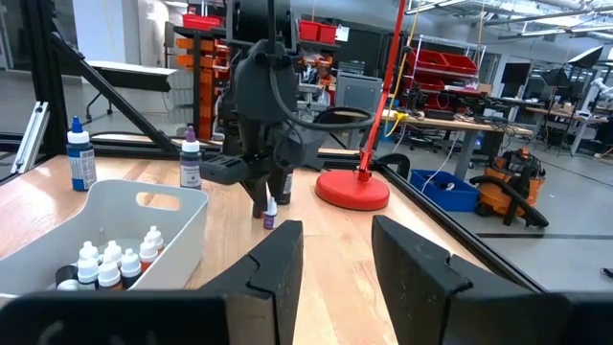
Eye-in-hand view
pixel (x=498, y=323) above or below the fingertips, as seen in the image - below
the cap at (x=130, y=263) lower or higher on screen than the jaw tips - lower
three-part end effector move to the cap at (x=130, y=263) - left: 18.0 centimeters, down: 12.5 centimeters, forward: 14.8 centimeters
